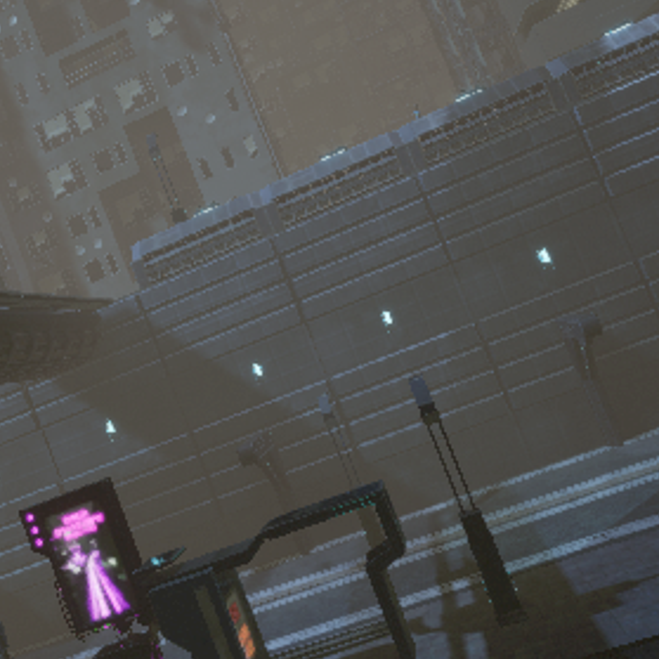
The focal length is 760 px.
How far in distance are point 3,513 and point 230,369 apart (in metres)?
11.5

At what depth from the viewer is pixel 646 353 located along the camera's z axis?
28.5 m

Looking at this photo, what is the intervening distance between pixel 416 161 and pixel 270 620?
57.1ft

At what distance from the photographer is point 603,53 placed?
1143 inches

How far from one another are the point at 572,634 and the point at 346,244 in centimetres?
1723

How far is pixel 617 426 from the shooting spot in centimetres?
2830

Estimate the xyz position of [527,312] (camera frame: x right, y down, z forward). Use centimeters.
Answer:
(719, -61, 2881)

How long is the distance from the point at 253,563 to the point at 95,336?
11.0 meters

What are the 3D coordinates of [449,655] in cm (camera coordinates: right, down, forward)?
(248, 693, 1641)

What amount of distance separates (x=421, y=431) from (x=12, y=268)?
27.8m

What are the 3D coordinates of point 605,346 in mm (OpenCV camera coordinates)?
(9892, 599, 28584)

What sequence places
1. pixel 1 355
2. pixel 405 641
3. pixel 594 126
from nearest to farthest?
1. pixel 405 641
2. pixel 1 355
3. pixel 594 126

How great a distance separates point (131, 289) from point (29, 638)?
68.3 feet

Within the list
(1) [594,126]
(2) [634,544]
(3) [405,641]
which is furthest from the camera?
(1) [594,126]

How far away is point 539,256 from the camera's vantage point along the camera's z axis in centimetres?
2895

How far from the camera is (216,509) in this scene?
2996 centimetres

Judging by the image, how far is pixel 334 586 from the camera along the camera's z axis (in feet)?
78.3

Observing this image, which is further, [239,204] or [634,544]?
[239,204]

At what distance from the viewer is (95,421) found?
100ft

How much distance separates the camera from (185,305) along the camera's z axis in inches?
1179

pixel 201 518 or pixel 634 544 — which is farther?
pixel 201 518

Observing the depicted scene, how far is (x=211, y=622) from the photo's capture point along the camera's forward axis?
53.9 ft

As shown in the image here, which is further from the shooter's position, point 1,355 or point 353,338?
point 353,338
